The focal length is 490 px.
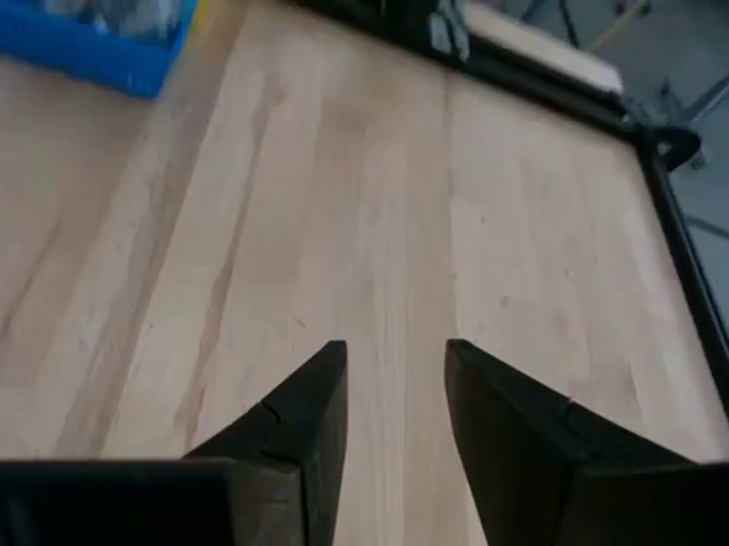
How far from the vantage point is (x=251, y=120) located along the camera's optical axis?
1.420 ft

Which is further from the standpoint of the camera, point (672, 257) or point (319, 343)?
point (672, 257)

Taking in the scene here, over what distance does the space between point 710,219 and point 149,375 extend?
2.84 meters

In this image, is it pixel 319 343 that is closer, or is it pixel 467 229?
pixel 319 343

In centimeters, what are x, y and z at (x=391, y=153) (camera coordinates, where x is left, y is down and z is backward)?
(-2.6, -11.7, -48.4)

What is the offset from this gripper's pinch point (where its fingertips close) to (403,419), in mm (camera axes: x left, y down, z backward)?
(-20, 85, -240)

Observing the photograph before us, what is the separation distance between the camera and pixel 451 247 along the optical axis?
1.485ft

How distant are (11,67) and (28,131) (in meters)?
0.06

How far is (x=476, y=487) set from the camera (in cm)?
8.9

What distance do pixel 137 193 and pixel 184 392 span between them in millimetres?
152

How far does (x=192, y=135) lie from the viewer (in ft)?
1.31

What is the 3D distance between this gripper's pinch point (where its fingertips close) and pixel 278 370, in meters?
0.23

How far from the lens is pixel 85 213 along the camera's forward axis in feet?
1.08

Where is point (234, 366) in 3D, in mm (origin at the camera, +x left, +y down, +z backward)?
(85, 61, -320)

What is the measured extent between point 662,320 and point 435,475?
334 millimetres

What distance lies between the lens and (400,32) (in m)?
0.57

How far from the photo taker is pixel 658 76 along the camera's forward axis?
3.06m

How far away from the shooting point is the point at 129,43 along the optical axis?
0.35 metres

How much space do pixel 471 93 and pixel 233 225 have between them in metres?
0.37

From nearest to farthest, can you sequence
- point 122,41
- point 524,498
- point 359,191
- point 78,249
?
point 524,498 < point 78,249 < point 122,41 < point 359,191

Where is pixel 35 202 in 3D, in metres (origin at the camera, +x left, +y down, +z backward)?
(0.220, -0.047, -0.319)

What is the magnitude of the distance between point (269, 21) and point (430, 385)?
405mm

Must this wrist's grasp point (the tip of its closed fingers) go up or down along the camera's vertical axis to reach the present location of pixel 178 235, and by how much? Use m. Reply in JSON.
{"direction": "up", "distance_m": 0.046}

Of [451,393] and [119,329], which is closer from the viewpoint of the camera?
[451,393]

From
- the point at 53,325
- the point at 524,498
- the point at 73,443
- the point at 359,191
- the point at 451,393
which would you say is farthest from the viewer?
the point at 359,191

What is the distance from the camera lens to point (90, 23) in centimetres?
35.6

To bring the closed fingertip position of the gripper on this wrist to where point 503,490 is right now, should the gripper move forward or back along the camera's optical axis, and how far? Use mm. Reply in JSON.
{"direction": "back", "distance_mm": 33}
